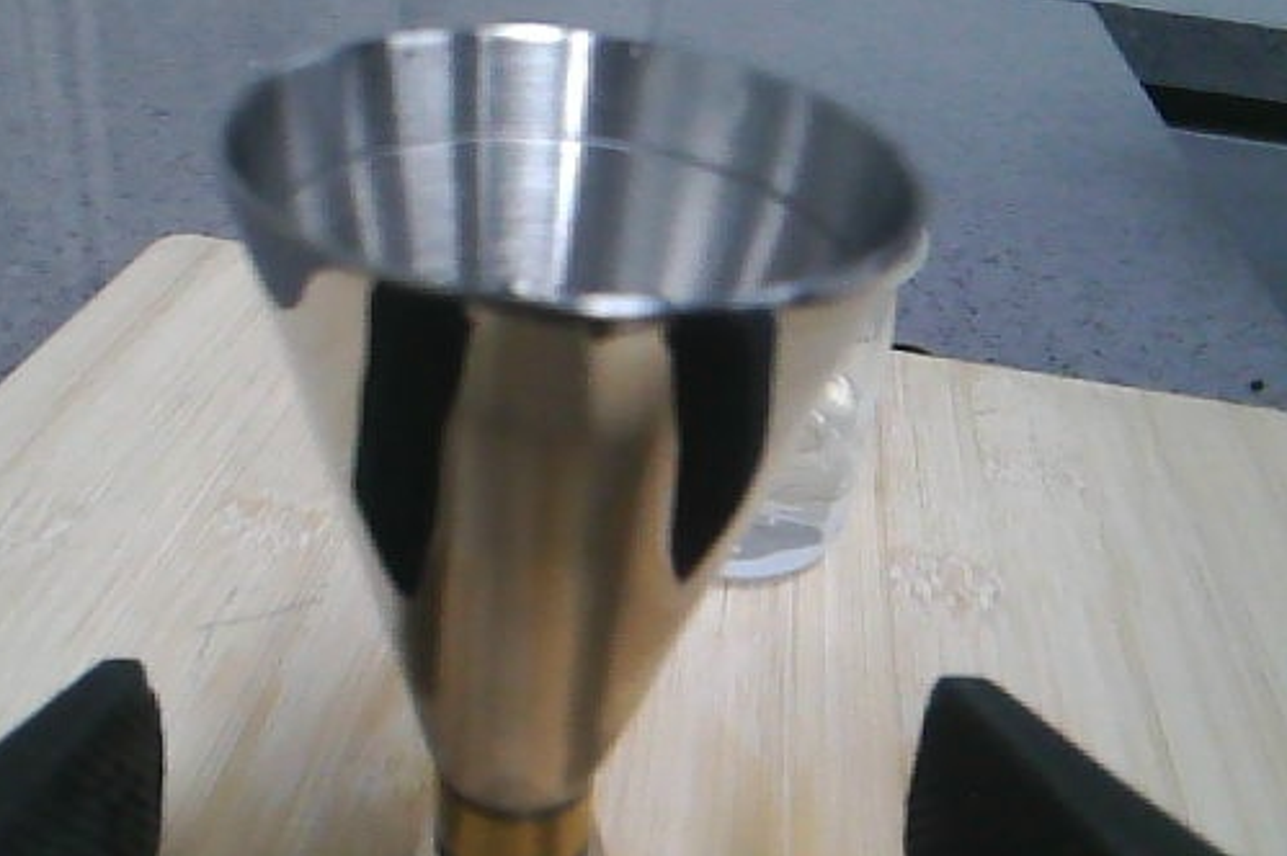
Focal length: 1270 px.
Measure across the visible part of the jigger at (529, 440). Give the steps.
True span ≈ 3.4 cm
Endpoints: (346, 499), (857, 337)
Span in pixels = √((857 − 346)² + (499 − 337)²) = 536 px
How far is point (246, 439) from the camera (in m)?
0.250
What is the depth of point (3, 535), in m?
0.220
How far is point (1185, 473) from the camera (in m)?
0.270
